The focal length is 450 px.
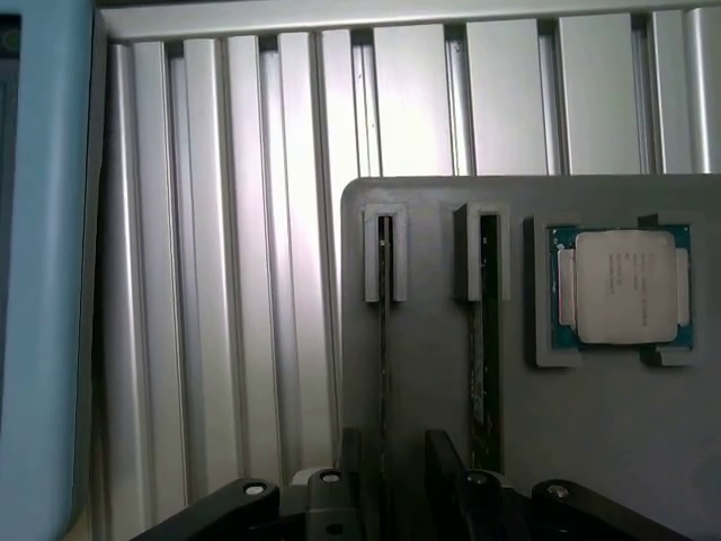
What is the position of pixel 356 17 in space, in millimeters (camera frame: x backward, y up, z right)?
(-189, 111, -1)

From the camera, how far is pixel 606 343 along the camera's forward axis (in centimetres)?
16.4

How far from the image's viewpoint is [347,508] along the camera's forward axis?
91mm

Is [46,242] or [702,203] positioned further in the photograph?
[702,203]

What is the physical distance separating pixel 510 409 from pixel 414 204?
0.091 m

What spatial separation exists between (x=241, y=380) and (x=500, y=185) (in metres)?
0.135

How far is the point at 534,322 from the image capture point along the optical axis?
0.175 meters

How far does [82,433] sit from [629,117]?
251mm

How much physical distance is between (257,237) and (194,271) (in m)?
0.031

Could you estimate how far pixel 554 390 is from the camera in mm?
177

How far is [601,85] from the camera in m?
0.188

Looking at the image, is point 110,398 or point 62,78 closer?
point 62,78

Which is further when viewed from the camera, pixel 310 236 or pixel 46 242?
pixel 310 236

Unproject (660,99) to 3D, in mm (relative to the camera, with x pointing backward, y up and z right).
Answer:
(-187, 75, 129)

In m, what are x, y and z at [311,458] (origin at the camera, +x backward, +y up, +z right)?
(-0.185, -0.076, -0.020)

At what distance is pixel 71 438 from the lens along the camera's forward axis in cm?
15.3

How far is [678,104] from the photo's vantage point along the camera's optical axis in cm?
18.7

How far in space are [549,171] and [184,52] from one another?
0.165 meters

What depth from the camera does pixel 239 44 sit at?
190 mm

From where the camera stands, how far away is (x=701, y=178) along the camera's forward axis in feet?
0.588

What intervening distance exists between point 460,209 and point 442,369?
0.063 m
